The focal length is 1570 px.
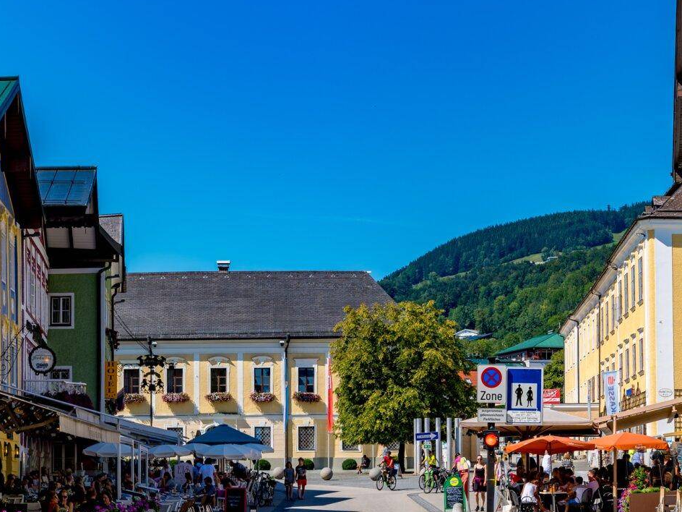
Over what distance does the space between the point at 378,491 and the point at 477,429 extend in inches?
797

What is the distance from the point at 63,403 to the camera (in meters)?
33.6

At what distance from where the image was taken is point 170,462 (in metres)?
62.0

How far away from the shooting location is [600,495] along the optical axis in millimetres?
37512

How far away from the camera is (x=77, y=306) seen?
58.4 meters

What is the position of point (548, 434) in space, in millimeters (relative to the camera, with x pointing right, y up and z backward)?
(6327, -5427, -47860)

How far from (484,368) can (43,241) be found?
3020cm

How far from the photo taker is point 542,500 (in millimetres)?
37718

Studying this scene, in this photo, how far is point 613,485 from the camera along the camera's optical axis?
3870 centimetres

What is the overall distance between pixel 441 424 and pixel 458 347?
4188 mm

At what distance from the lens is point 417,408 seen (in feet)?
245

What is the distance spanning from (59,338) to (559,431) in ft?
68.7

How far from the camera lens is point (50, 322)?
2294 inches

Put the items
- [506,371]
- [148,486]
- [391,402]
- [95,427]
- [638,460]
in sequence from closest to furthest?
1. [506,371]
2. [95,427]
3. [148,486]
4. [638,460]
5. [391,402]

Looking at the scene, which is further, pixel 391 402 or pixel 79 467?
pixel 391 402

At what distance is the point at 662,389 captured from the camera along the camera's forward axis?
177ft

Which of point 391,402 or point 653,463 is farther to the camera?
point 391,402

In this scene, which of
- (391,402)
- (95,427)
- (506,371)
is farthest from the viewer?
(391,402)

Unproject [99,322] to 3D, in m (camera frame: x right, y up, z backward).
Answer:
(-8.93, -2.47, -57.94)

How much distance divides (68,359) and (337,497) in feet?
37.2

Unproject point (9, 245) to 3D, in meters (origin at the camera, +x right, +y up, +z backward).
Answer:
(-9.50, 0.30, -44.86)

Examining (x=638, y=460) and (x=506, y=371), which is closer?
(x=506, y=371)

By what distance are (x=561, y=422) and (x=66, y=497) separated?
65.7ft
